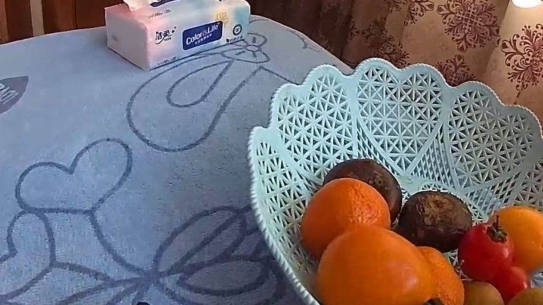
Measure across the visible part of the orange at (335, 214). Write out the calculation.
Actual size ≈ 3.7 cm
Edge pixels: (300, 230), (381, 195)
Size in pixels = √((381 - 300)² + (230 - 195)²) = 88 px
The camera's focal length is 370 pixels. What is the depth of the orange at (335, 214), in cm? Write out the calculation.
Depth = focal length · actual size / size in pixels = 370 · 3.7 / 88 = 15.6 cm
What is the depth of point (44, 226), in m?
0.161
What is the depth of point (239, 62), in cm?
32.3
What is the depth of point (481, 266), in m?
0.153
